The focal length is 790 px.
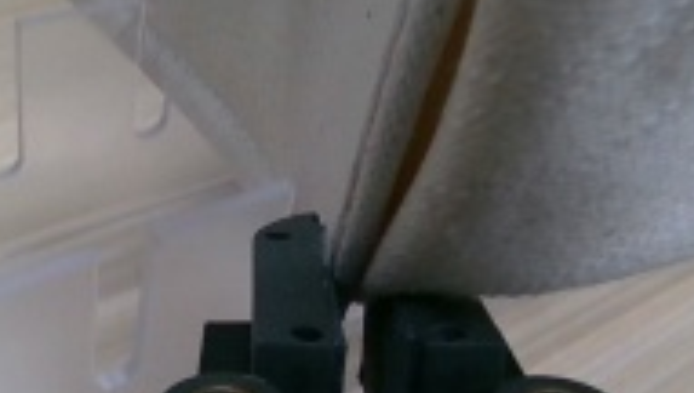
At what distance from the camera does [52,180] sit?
19.3cm

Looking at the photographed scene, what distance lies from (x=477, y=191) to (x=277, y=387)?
29mm

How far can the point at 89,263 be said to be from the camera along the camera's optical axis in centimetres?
12.4

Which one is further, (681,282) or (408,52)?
(681,282)

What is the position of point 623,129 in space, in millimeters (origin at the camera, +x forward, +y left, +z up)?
(81, -27, 6)

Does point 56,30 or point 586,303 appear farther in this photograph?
point 586,303

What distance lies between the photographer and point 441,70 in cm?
8.2

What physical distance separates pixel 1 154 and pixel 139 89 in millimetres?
36

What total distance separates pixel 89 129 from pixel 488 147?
0.437 ft

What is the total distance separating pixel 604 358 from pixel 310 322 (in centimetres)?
15.7

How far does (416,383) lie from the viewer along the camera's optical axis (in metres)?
0.083

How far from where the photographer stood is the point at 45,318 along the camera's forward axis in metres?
0.127

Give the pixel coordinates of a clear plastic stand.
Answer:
(49, 303)

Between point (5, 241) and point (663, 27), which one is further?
point (5, 241)

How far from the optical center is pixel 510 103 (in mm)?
77

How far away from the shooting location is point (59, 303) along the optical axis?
0.415 ft

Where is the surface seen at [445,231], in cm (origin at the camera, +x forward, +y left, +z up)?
(9.0, -1.1, -0.4)

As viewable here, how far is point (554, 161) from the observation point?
8.2cm
